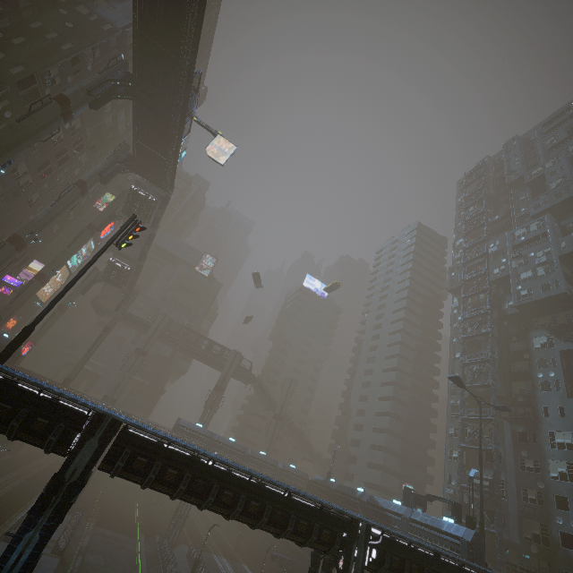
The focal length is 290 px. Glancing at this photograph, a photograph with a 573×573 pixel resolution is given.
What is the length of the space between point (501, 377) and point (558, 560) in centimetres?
1806

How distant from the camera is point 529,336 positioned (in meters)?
39.3

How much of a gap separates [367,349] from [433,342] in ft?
48.8

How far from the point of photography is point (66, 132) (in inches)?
1411

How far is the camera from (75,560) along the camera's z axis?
27.0 meters

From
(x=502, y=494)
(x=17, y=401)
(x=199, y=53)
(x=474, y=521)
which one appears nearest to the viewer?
(x=17, y=401)

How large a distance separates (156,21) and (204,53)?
4348 centimetres

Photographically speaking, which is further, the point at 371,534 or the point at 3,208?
the point at 3,208

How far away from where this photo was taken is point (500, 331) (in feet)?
138

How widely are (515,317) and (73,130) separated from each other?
65946 millimetres

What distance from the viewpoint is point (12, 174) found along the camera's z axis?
105ft

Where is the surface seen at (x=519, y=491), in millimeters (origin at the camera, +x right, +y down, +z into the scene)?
(25808, 22737, 31703)

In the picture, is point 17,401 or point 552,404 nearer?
point 17,401

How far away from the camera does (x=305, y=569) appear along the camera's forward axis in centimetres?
3306

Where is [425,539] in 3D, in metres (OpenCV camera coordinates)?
(12.00, 21.81, 24.70)

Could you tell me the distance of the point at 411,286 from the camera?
6962 centimetres

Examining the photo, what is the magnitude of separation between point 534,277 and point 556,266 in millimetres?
2886

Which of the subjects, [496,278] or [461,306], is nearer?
[496,278]

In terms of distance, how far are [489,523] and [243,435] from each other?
50.8 m

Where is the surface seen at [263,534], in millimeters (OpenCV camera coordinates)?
(-3456, 37479, 43375)

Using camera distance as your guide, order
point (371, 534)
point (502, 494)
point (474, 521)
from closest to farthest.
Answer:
point (371, 534)
point (474, 521)
point (502, 494)

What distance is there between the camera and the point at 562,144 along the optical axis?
52750 millimetres

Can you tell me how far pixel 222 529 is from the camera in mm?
55688
